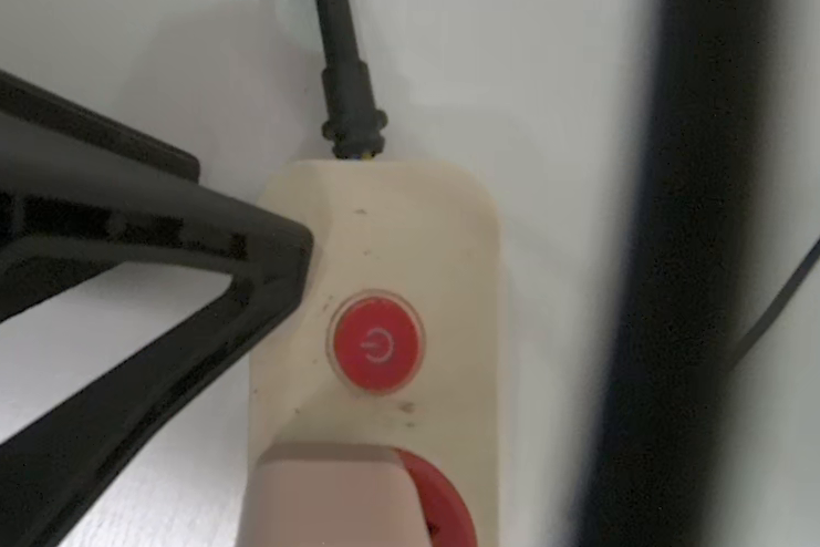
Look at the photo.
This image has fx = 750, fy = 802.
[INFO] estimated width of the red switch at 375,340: 0.7 inches
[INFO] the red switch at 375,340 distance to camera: 5.3 inches
